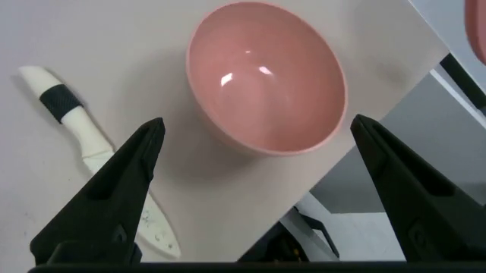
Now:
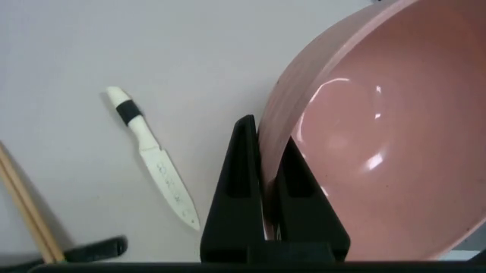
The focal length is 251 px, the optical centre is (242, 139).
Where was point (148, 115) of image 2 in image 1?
[91, 105]
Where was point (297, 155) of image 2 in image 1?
on the gripper
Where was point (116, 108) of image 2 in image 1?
[40, 98]
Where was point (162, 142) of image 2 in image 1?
[116, 141]
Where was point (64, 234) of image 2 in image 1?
out of view
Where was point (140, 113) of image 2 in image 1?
[78, 103]
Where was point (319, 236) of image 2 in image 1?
on the gripper
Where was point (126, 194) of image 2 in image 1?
hidden
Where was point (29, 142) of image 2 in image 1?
out of view
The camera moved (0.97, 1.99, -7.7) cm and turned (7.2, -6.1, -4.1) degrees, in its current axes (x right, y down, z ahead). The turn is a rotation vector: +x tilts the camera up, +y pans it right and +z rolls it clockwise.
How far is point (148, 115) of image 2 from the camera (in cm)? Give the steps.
In image 1: (91, 105)
Lens distortion: small
Corrected for the turn = (91, 105) rotated by (-7.2, 6.1, 4.1) degrees = (128, 129)
Parallax in x = 128 - 148 = -20 px
Pixels from centre = 128 - 242 = -114 px
Depth = (focal length × move right - pixels from centre × move ahead) / parallax = (251 × 0.97 - (-114) × (-7.7)) / (-20) = (243.47 - 877.8) / (-20) = -634.33 / (-20) = 31.7 cm
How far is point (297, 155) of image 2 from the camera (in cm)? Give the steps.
In image 1: it moves with the camera, so can't triangulate
Depth ≈ 9.0 cm
